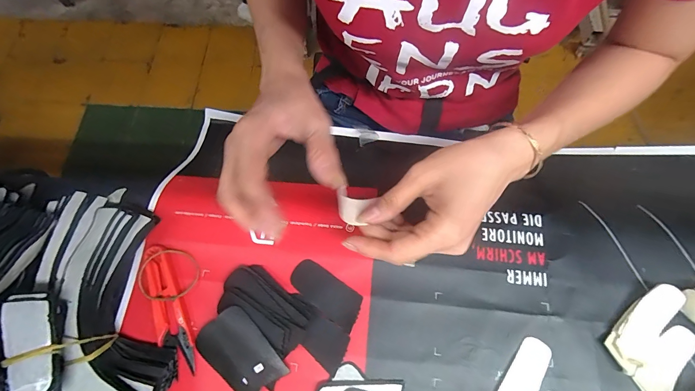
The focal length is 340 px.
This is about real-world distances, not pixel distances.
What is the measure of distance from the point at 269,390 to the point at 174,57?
1.465 m

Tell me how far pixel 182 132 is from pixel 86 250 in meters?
1.099

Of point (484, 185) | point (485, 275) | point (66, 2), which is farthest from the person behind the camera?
point (66, 2)

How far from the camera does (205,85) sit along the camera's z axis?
4.394 ft

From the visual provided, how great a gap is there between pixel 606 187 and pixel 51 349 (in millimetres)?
537

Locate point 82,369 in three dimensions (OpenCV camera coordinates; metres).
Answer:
(-0.206, 0.135, 0.265)

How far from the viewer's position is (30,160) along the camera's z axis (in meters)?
1.198

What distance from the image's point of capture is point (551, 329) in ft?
0.992

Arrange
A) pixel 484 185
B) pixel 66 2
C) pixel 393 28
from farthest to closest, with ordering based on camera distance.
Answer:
pixel 66 2 → pixel 393 28 → pixel 484 185

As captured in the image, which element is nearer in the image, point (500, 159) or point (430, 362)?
point (500, 159)

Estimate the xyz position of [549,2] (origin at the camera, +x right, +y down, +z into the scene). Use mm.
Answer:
(141, -134, 237)

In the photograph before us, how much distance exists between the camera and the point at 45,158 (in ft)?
4.021

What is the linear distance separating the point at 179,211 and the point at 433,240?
25.5 cm

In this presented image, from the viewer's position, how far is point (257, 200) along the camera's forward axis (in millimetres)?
232

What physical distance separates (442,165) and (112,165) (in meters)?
1.302

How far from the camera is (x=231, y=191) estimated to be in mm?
245

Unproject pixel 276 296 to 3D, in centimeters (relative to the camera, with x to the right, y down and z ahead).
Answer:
(-6.4, 9.1, 30.7)

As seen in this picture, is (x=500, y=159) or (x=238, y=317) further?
(x=238, y=317)

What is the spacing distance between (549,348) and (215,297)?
0.300 meters

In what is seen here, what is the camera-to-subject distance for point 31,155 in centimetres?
120.8

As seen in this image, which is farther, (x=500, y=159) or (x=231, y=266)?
(x=231, y=266)

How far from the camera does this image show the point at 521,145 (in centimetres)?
25.3

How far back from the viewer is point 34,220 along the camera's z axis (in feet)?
0.960
